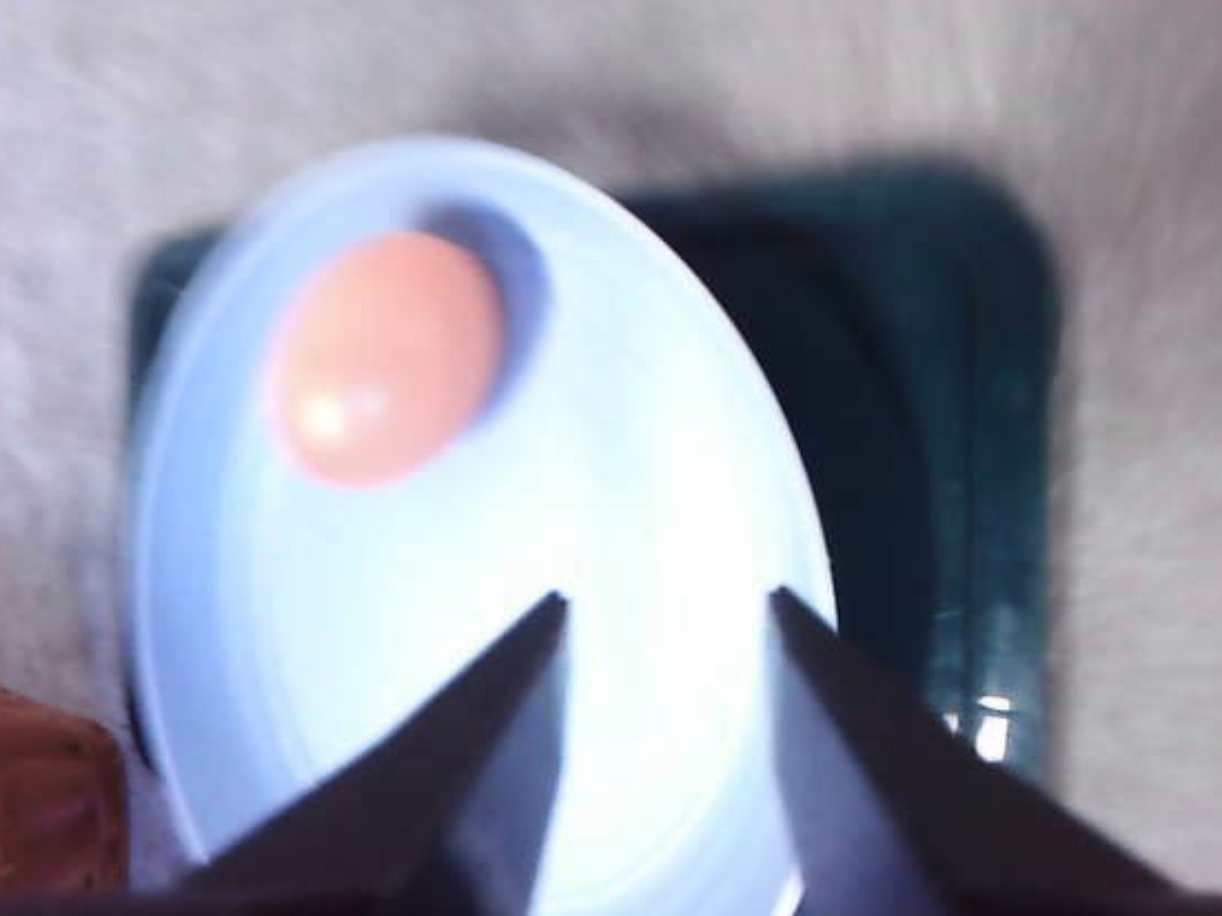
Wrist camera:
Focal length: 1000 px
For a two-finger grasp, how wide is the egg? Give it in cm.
Approximately 6 centimetres
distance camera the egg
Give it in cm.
Approximately 21 centimetres
